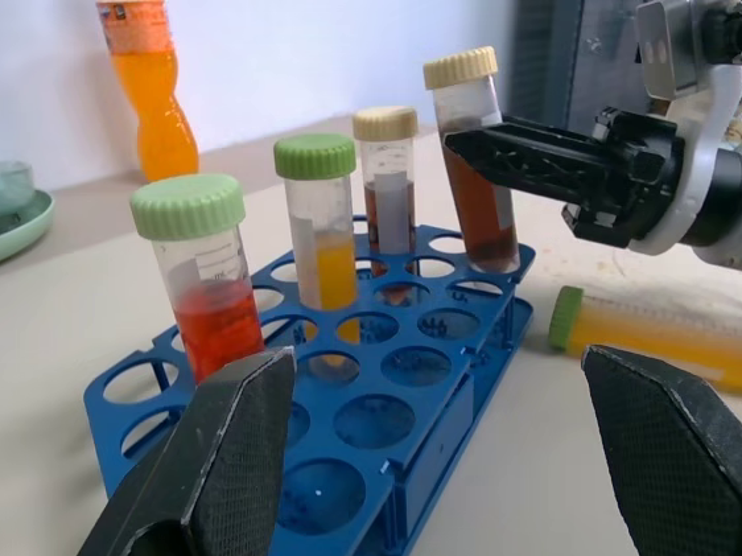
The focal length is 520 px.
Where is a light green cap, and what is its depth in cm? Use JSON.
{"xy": [568, 304], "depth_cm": 27.3}
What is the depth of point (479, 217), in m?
0.26
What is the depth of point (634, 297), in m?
0.34
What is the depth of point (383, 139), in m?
0.26
